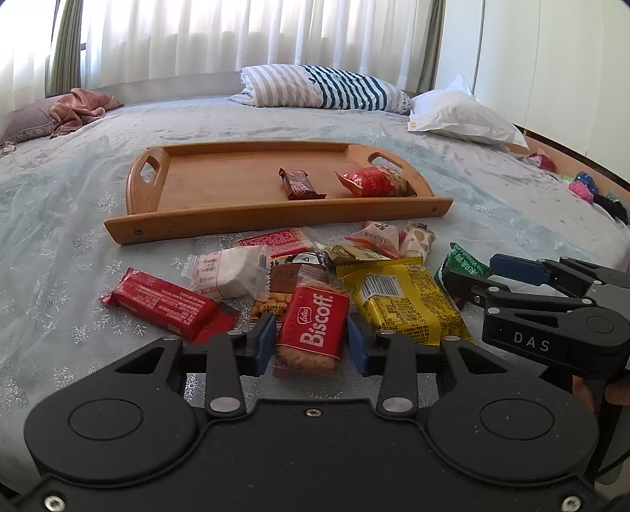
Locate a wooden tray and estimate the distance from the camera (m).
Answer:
(220, 224), 0.248 m

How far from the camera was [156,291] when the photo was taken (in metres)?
0.161

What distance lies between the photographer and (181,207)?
0.909ft

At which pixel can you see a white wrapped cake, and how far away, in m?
(224, 270), 0.180 m

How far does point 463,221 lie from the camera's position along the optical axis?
1.104 feet

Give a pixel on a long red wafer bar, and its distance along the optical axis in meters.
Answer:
[162,303], 0.154 meters

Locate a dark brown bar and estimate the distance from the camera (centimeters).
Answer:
(299, 184), 31.3 centimeters

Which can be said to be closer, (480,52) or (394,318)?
(394,318)

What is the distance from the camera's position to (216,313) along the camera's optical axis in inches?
6.41

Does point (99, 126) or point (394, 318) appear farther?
point (99, 126)

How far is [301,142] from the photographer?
1.598ft

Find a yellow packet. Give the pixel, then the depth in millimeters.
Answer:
[401,301], 177 millimeters

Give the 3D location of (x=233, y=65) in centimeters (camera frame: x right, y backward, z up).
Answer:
(-46.3, -141.2, 105.4)

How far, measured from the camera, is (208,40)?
4.216 feet

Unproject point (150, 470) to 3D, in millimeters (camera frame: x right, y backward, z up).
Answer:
(-29, -35, -40)

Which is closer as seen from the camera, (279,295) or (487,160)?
(279,295)

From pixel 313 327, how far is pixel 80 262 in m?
0.204

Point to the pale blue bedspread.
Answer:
[59,245]

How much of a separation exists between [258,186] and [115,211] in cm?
17.0

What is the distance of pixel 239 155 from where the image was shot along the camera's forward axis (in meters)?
0.437

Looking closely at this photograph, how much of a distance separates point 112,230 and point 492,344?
0.289m

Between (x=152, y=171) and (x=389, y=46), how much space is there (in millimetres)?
1875

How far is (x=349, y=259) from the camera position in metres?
0.203
